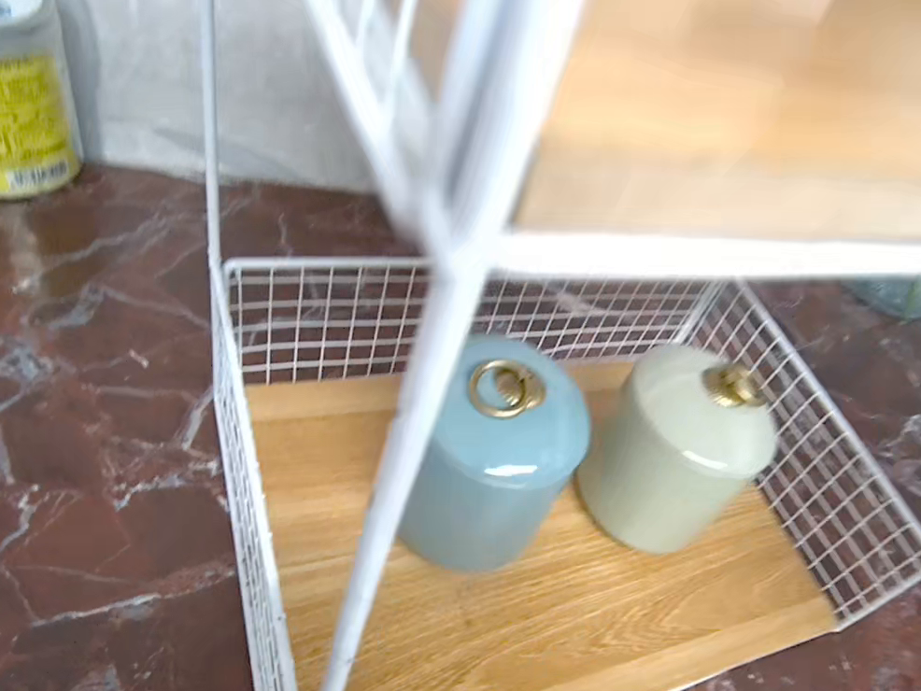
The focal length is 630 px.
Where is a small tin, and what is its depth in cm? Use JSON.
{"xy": [683, 444], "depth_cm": 27.7}
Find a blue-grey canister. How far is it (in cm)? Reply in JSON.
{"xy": [508, 444], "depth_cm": 23.9}
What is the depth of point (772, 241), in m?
0.067
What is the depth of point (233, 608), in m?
0.264
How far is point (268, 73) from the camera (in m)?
0.416
